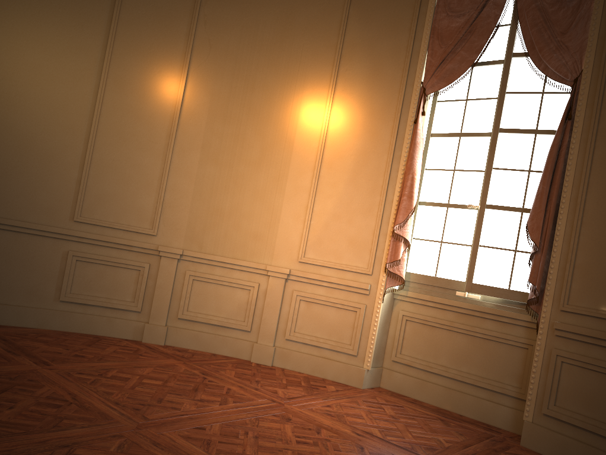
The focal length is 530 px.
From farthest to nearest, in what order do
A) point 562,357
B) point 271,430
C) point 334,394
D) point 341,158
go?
point 341,158, point 334,394, point 562,357, point 271,430

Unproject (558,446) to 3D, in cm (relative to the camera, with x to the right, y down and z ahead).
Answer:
(166, 143, 330)

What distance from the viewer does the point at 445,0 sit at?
14.9 ft

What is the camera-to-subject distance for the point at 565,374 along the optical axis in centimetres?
339

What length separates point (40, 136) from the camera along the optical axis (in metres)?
4.64

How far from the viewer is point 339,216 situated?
4722mm

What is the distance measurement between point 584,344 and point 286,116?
10.3 feet

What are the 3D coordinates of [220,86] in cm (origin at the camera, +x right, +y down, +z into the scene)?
(-77, -131, 500)

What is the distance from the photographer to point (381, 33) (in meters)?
4.79

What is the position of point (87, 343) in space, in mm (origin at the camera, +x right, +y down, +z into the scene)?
(-1766, 955, 4361)

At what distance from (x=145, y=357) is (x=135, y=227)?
1.24 metres

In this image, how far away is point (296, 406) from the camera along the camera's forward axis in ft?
11.7

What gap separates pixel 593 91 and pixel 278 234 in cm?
275

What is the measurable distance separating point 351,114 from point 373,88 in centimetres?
30

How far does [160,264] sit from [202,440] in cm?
244

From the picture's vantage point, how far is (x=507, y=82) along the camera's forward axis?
4.22 m

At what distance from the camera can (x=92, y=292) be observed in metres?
4.78

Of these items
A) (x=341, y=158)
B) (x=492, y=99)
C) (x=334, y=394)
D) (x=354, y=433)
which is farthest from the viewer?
(x=341, y=158)

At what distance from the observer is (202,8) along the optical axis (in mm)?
5026

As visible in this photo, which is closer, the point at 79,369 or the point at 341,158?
the point at 79,369

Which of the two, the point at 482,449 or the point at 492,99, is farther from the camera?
the point at 492,99

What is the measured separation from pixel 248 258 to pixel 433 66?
7.72ft

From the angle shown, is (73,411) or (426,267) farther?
(426,267)
